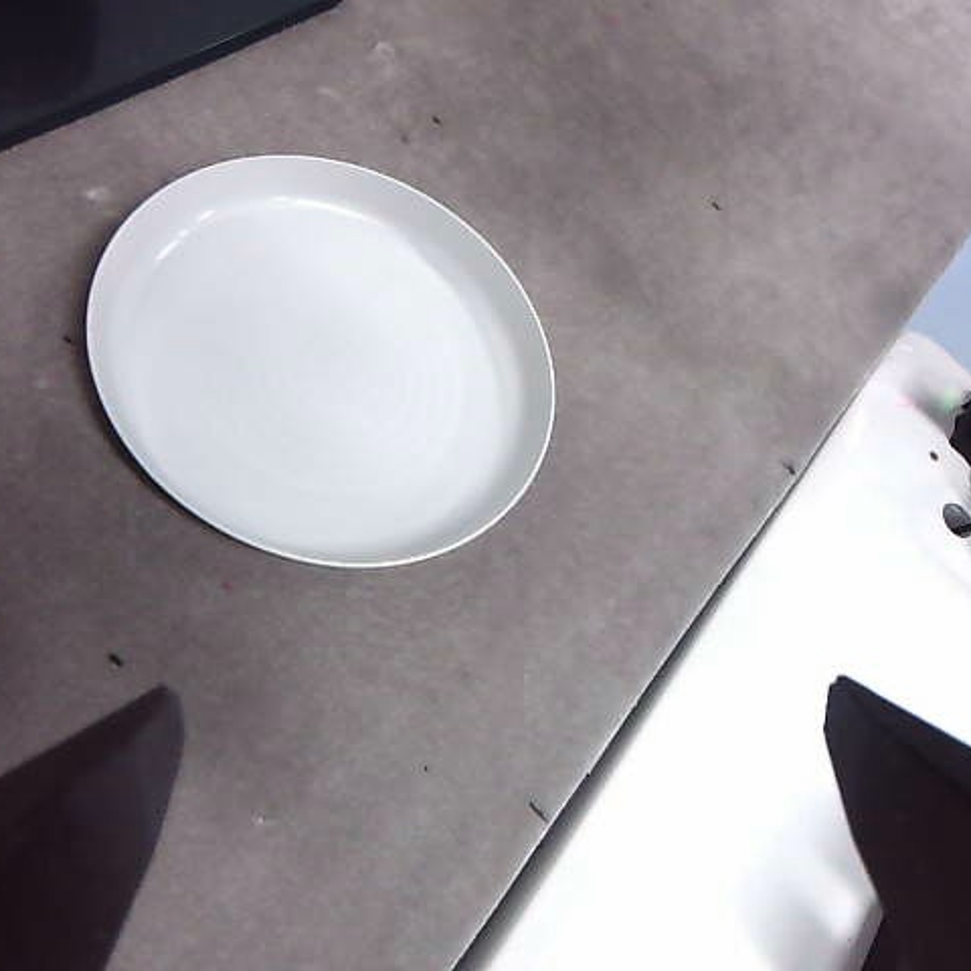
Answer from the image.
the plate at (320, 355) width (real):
7.5 inches
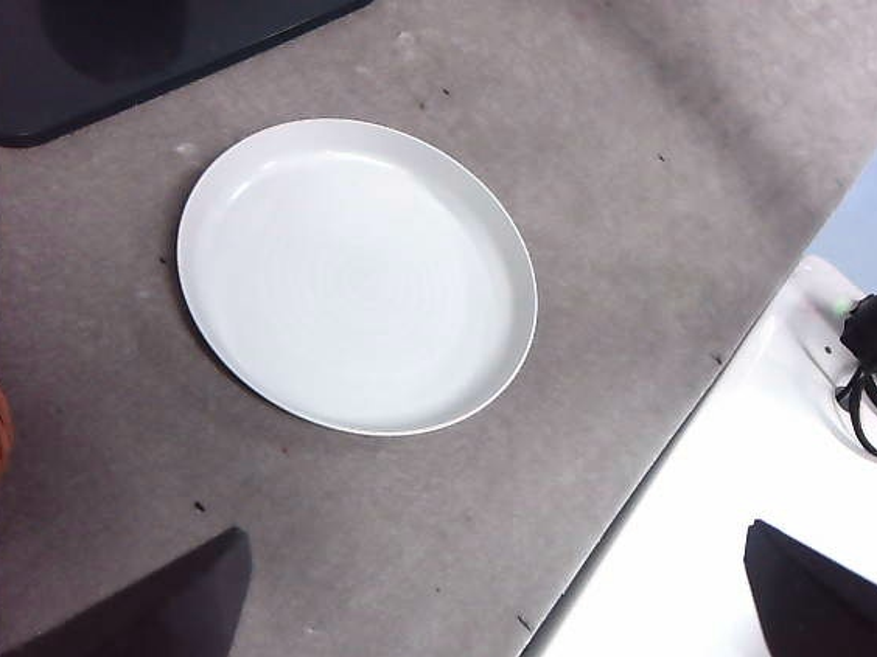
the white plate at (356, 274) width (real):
7.5 inches
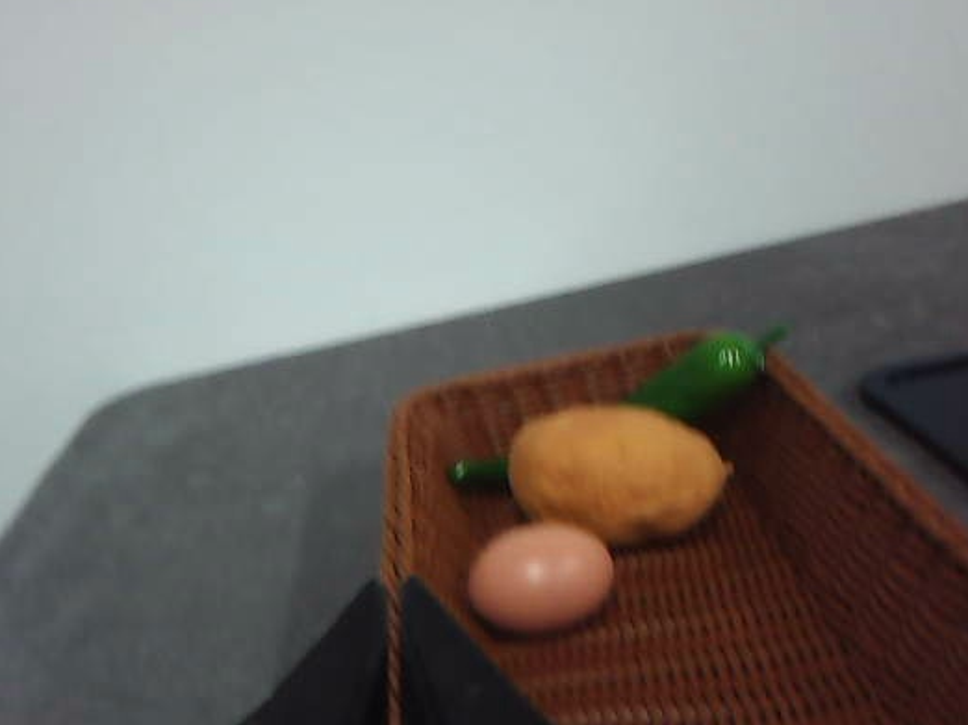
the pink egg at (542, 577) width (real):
2.3 inches
